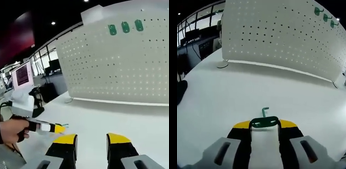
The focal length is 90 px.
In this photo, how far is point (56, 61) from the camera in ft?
9.54

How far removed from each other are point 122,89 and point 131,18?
0.957ft

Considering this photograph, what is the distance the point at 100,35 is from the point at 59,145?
37.7 centimetres

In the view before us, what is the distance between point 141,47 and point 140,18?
109 mm

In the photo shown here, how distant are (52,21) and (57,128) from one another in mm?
4108

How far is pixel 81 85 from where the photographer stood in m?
0.50

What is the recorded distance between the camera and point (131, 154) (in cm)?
5.1

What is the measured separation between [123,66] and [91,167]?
0.35 m

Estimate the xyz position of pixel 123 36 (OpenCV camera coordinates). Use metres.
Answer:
(0.135, -0.179, 0.288)

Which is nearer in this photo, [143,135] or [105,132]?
[143,135]

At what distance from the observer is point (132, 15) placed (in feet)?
0.76

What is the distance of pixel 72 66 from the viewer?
488 mm

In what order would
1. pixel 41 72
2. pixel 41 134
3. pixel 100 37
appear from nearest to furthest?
pixel 41 134 < pixel 100 37 < pixel 41 72

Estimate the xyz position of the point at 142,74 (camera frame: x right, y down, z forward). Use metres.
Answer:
(0.211, -0.039, 0.299)

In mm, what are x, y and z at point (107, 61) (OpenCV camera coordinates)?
(92, -96, 364)

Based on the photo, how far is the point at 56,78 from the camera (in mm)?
2395

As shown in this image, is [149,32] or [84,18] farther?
[84,18]

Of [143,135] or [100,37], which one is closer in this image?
[143,135]

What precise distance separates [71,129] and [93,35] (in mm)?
382

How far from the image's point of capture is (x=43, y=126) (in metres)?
0.22

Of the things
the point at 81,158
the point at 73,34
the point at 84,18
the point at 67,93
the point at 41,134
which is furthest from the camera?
the point at 84,18

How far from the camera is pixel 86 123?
0.33 metres

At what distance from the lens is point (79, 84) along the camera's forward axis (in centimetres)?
50.8
